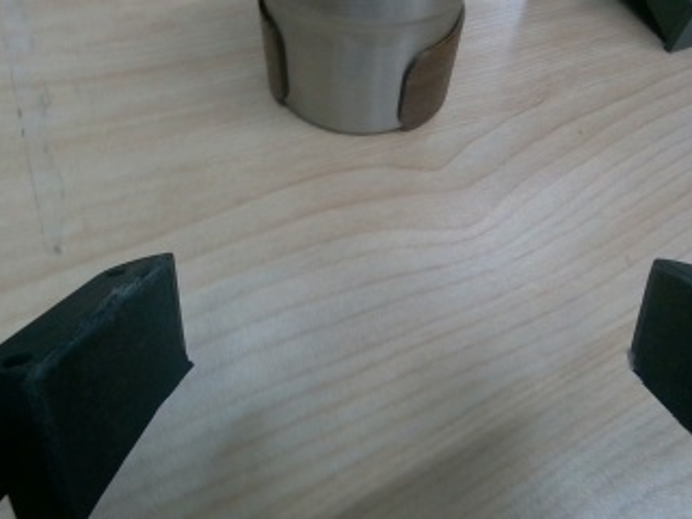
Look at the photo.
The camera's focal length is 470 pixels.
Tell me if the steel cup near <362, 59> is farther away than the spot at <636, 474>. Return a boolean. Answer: true
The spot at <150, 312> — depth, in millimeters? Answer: 78 mm
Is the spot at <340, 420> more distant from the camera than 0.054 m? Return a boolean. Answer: true
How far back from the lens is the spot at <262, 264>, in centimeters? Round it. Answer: 14 cm
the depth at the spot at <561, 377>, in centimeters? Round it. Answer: 13 cm
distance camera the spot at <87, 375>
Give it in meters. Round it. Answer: 0.06 m
